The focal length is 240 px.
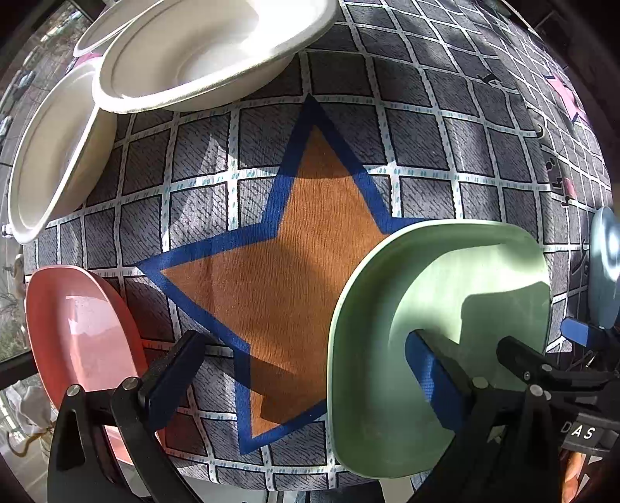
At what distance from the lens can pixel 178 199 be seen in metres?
0.136

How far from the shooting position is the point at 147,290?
0.139 meters

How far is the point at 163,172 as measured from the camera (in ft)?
0.446

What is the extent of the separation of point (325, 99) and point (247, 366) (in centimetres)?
18.0

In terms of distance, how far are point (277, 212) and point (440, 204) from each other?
101 mm

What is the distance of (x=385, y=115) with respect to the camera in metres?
0.129

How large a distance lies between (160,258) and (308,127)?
0.418ft

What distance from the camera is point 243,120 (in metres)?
0.132

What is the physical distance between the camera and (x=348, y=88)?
0.129 metres

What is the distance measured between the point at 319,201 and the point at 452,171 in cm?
9.3

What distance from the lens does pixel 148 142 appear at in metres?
0.135

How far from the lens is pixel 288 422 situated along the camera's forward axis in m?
0.138

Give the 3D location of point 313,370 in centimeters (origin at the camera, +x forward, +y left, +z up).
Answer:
(13.7, -0.4, -6.6)

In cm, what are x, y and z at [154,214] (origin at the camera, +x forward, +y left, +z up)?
(13.7, 10.4, 3.3)

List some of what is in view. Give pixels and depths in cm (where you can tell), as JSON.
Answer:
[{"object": "pink plate", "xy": [77, 321]}, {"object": "orange star", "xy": [294, 271], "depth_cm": 13.6}, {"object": "green plate", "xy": [438, 294]}]
